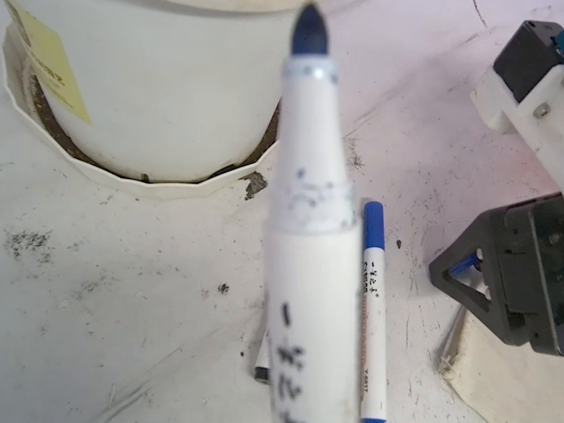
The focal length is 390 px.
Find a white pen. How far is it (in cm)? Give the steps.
Position in the image: (312, 243)
Edges: (268, 302), (359, 299)
Apparent span = sqrt((359 - 268)^2 + (302 - 299)^2) = 91 px
Actual span: about 1.2 cm
Depth = focal length * actual span / apparent span = 390 * 1.2 / 91 = 5.1 cm
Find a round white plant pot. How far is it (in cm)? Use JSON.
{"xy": [157, 29], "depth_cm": 13.2}
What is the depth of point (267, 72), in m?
0.175
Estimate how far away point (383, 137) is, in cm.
31.6
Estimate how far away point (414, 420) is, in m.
0.233
